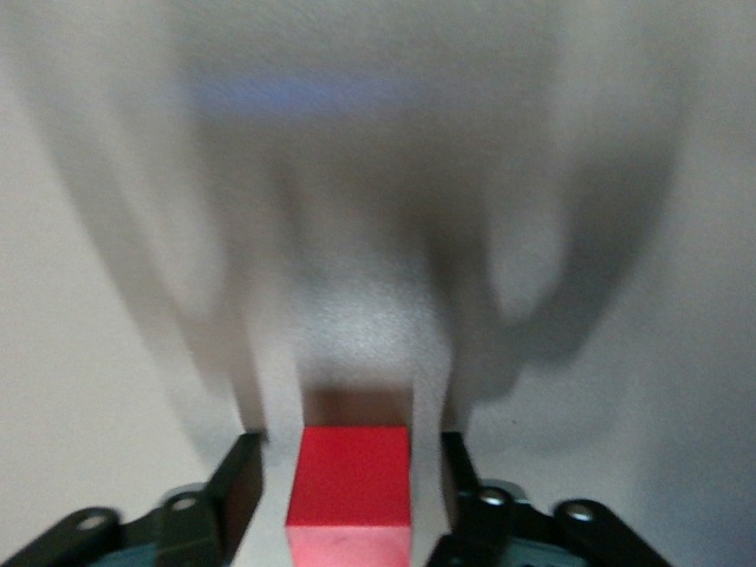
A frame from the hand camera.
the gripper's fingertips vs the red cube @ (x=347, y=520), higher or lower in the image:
higher
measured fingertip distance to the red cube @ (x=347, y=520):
41 millimetres
